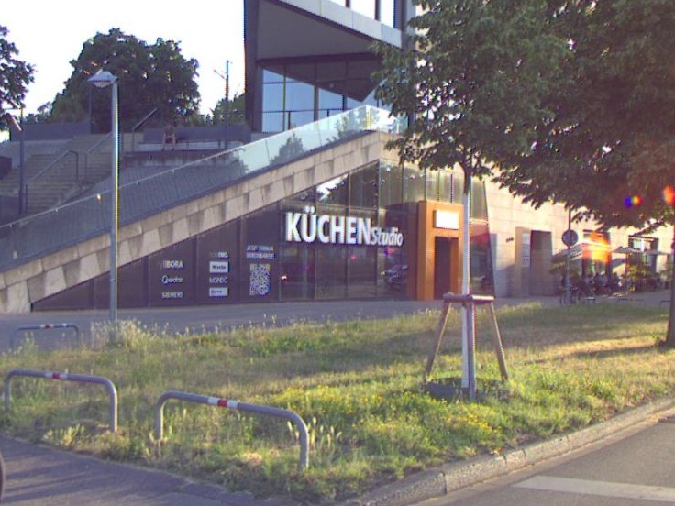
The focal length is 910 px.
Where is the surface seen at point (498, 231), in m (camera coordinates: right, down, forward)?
(7.54, -0.96, 45.36)

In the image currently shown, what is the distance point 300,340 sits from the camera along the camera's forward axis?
15145 mm

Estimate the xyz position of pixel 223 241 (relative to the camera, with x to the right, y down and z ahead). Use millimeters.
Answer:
(-3603, -352, 28305)

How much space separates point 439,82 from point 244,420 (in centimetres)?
456

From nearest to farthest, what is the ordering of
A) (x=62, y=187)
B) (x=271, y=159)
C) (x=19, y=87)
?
(x=62, y=187)
(x=271, y=159)
(x=19, y=87)

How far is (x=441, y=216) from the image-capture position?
39.1 metres

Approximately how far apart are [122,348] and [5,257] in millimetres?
11073

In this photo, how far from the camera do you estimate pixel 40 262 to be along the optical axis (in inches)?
890

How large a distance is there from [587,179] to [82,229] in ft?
44.3

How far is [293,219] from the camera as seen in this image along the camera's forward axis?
30.9 metres

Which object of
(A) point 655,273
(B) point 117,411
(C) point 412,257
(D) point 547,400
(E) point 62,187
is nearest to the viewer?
(B) point 117,411

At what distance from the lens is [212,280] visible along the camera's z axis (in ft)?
91.7

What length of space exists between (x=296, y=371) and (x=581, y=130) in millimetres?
9052

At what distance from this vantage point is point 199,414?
28.0ft

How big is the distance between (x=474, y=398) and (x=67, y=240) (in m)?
16.5

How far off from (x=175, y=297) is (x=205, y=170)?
18.4 ft

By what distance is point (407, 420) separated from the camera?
26.3ft

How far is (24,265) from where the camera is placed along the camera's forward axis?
22.2 metres

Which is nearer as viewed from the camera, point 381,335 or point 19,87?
point 381,335

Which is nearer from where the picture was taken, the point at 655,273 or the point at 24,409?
the point at 24,409

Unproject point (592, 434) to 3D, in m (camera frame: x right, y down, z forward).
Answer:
(2.45, 1.72, 9.34)

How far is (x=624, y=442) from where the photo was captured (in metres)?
9.20

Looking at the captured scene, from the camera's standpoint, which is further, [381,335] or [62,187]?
[62,187]
